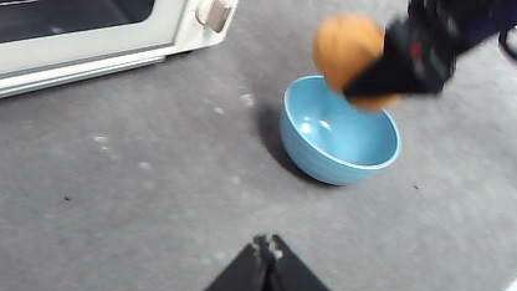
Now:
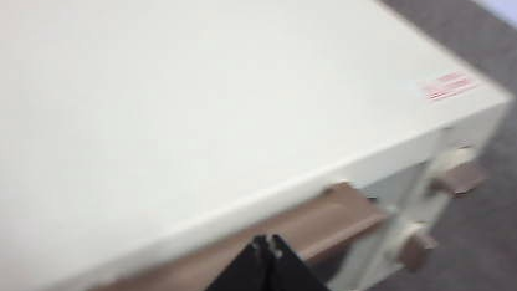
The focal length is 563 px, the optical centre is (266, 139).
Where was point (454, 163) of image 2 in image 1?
out of view
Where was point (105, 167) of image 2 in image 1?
out of view
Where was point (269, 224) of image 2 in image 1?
out of view
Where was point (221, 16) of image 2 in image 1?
out of view
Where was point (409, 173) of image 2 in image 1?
out of view
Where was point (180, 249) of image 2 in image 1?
out of view
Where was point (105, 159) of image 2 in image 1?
out of view
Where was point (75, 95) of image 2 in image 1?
out of view
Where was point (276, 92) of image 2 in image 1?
out of view
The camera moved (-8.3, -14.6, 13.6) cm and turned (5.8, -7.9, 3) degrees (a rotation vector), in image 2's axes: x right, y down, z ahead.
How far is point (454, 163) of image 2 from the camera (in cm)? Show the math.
In image 1: out of view, so can't triangulate
Depth ≈ 36.4 cm
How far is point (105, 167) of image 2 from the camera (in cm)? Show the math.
In image 1: out of view, so can't triangulate
Depth ≈ 22.9 cm
